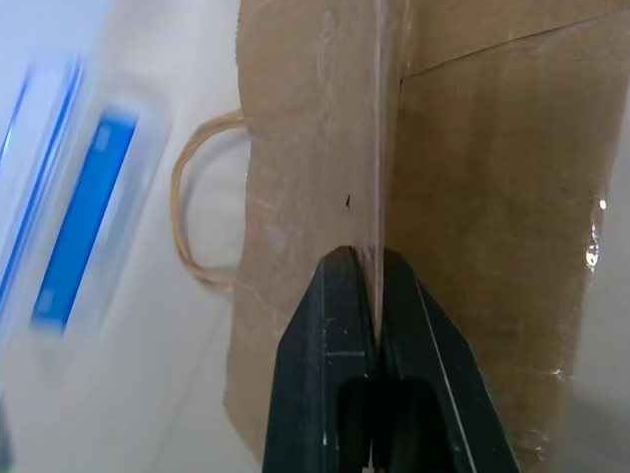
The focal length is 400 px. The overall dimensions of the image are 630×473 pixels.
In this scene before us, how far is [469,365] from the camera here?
6.0 cm

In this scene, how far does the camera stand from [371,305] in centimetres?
6.8

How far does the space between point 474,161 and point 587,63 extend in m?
0.03

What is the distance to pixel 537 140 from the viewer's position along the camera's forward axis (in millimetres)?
83

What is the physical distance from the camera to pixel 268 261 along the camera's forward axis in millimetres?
141

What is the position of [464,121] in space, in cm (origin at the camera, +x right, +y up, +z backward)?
(3.5, 2.7, -9.2)

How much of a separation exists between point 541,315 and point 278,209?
8.9 cm

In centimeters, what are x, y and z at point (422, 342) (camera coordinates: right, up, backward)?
(1.7, -1.7, -6.2)

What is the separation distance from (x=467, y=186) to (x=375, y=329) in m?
0.04

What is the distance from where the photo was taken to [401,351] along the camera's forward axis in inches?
2.36

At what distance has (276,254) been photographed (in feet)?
0.45

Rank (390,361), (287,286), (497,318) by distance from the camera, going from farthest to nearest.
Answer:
(287,286), (497,318), (390,361)

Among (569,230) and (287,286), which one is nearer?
(569,230)

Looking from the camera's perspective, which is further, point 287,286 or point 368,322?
point 287,286

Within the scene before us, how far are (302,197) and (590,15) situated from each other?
83 mm

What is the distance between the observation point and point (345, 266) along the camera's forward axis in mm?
75

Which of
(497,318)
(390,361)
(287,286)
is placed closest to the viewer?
(390,361)

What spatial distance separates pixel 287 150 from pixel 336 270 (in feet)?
0.23

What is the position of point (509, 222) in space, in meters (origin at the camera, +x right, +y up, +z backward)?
(0.041, 0.003, -0.082)

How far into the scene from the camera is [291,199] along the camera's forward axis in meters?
0.13

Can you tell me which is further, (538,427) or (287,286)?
(287,286)

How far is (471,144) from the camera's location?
0.293 ft
